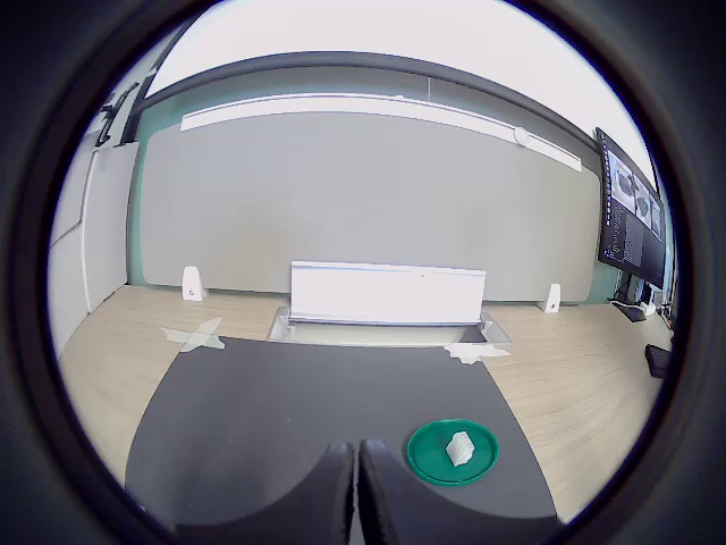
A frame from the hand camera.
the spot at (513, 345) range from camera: 16.7 inches
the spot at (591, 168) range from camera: 19.6 inches
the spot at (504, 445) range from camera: 9.1 inches
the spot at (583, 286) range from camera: 22.0 inches
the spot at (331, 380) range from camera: 13.1 inches
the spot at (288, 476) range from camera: 7.7 inches
